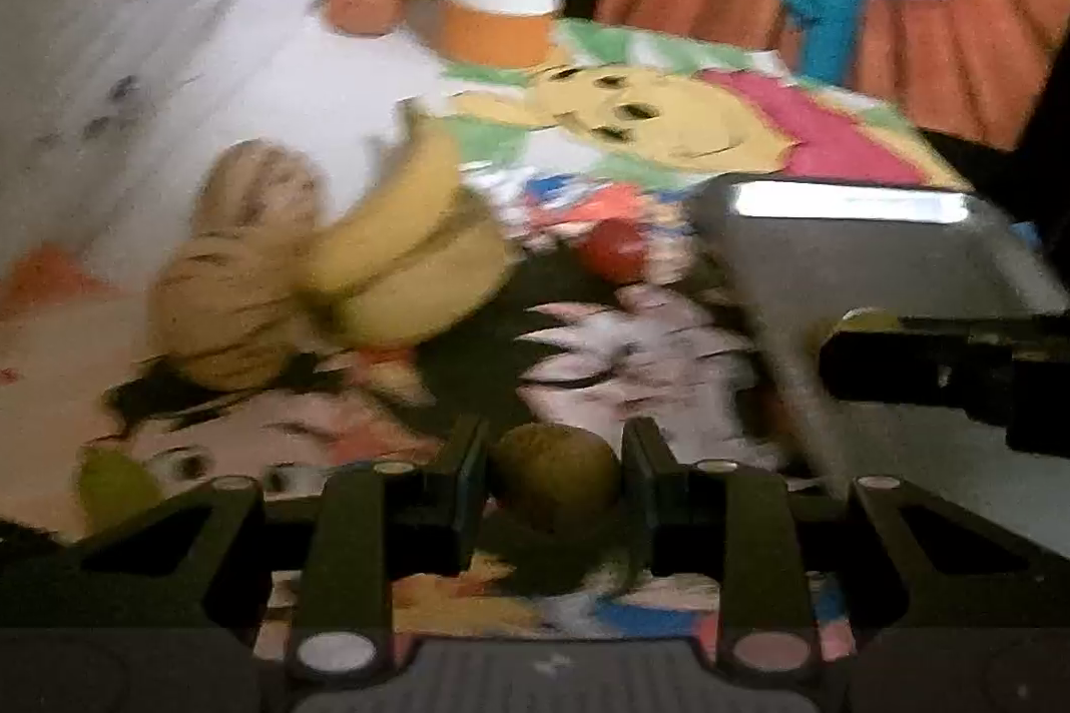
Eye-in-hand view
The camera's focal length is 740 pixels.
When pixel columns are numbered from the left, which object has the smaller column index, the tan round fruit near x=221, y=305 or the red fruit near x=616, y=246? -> the tan round fruit
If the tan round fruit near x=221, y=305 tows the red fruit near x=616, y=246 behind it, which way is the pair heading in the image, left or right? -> left
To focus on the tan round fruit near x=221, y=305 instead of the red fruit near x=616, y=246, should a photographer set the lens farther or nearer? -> nearer
